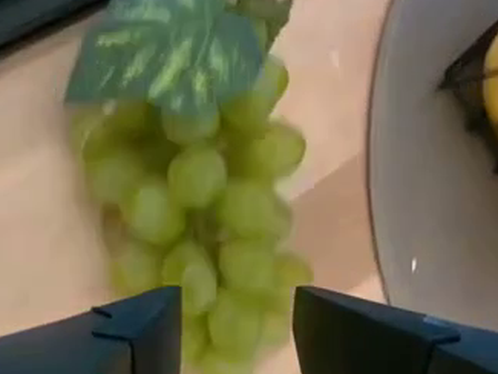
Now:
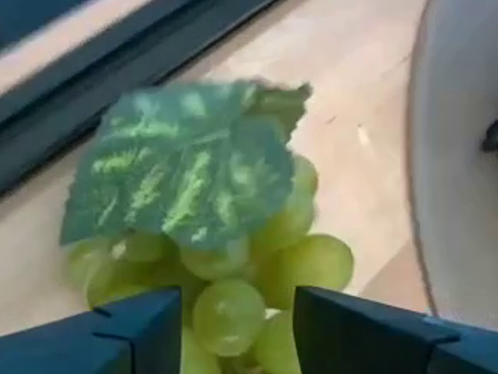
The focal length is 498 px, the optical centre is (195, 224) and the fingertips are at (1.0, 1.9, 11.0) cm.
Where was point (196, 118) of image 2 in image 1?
[186, 10]
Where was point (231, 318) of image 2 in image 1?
[197, 179]
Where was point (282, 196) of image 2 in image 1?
[249, 81]
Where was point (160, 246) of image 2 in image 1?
[144, 111]
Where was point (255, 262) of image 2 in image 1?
[223, 138]
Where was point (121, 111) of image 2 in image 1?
out of view
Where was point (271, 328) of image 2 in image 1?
[229, 192]
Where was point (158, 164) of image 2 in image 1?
[150, 44]
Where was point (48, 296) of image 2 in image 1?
[44, 145]
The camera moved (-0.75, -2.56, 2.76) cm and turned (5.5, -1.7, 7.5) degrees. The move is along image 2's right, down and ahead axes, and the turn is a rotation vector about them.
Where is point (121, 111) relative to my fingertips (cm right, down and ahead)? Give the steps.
In image 1: out of view, so can't triangulate
Depth by eye ≈ 13.5 cm
Right of the camera = (x - centre x) · depth / focal length = (121 - 195) · 13.5 / 498 = -2.0 cm
Down from the camera = (y - centre y) · depth / focal length = (111 - 224) · 13.5 / 498 = -3.1 cm
From the fingertips = (right, down, depth) - fingertips = (-2.0, -3.1, 13.5) - (1.0, 1.9, 11.0) = (-3.0, -5.0, 2.5) cm
Would closing now pinch that exact spot? no
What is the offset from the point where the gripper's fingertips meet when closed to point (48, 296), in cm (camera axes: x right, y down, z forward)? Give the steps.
In image 1: (44, 145)
Lens distortion: small
With the camera's turn undone = (44, 145) rotated by (-5.5, 1.7, -7.5) degrees = (55, 213)
Parallax in y = 213 - 296 = -83 px
Pixels from centre = 213 - 224 = -11 px
Depth = (focal length · move down - pixels from centre · move ahead) / parallax = (498 · (-2.56) - (-11) · 2.76) / (-83) = (-1274.88 - (-30.36)) / (-83) = -1244.52 / (-83) = 15.0 cm
Right of the camera = (x - centre x) · depth / focal length = (48 - 195) · 15.0 / 498 = -4.4 cm
Down from the camera = (y - centre y) · depth / focal length = (296 - 224) · 15.0 / 498 = 2.2 cm
From the fingertips = (right, down, depth) - fingertips = (-4.4, 2.2, 15.0) - (1.0, 1.9, 11.0) = (-5.4, 0.3, 4.0) cm
Would closing now pinch that exact spot? no
